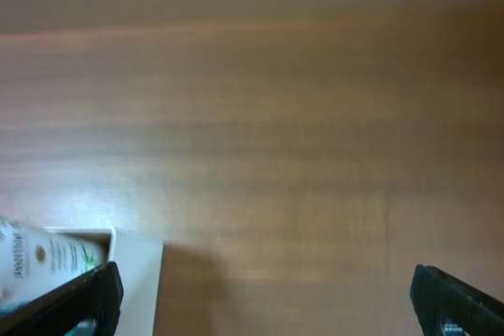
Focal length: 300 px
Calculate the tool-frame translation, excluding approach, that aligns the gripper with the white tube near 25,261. Left by 180 millimetres, down by 81 millimetres
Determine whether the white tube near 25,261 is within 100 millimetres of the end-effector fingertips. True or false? False
